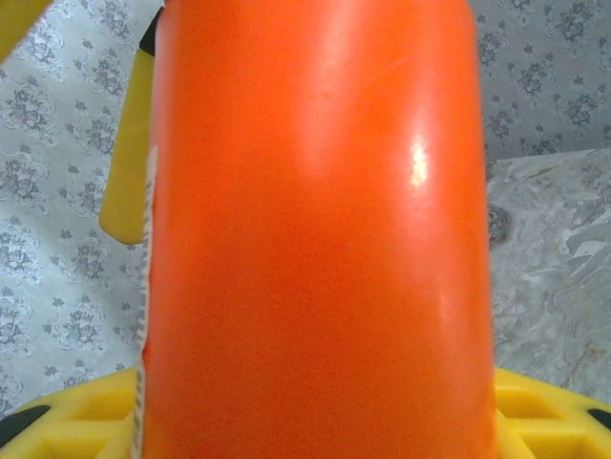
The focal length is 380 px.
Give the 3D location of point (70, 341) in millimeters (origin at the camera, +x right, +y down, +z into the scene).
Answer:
(-317, 148, 490)

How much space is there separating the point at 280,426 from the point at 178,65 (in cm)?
4.8

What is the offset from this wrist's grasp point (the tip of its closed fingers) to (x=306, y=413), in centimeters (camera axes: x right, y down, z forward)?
(-0.2, -1.2, -4.7)

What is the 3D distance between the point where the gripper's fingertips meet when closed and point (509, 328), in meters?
0.321

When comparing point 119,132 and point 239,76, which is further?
point 119,132

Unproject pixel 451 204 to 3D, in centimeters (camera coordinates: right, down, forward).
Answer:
(1.9, -0.3, 4.9)

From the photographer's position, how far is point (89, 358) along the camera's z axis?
50.6 cm

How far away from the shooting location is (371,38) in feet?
0.155

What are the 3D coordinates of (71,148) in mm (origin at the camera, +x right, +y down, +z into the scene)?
(-320, -109, 497)

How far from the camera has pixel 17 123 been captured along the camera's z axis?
1.492 feet

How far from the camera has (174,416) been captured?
0.048 meters

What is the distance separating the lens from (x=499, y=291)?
0.390m

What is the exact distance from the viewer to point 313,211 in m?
0.045

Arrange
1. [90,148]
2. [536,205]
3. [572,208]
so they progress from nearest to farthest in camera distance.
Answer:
[572,208]
[536,205]
[90,148]

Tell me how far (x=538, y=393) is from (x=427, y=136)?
0.051 meters

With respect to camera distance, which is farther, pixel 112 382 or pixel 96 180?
pixel 96 180

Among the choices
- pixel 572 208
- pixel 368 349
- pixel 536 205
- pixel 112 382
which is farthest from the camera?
pixel 536 205

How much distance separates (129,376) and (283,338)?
0.045 meters

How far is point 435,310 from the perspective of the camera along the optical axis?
0.047 m

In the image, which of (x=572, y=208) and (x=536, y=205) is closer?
(x=572, y=208)

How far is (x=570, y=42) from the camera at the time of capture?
531mm

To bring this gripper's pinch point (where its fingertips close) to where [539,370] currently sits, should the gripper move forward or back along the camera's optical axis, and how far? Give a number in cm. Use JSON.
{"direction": "forward", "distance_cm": 21.1}

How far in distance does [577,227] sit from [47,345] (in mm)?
656

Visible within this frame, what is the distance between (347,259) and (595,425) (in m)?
0.049

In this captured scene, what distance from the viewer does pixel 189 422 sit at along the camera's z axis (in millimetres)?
47

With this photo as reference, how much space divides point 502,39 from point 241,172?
675 millimetres

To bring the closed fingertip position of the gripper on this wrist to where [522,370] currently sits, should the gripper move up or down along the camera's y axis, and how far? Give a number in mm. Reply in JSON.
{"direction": "down", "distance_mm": 82}
